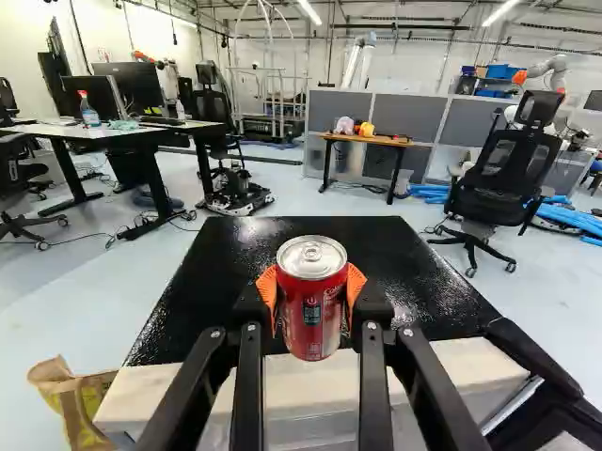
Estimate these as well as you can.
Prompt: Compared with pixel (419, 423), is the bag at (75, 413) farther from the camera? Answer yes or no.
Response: Yes

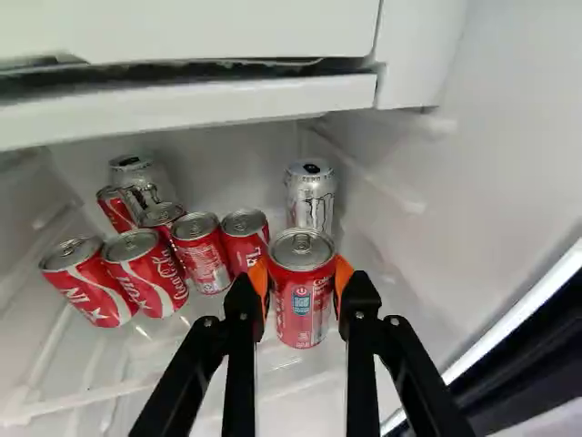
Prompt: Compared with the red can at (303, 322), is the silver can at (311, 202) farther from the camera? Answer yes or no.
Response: Yes

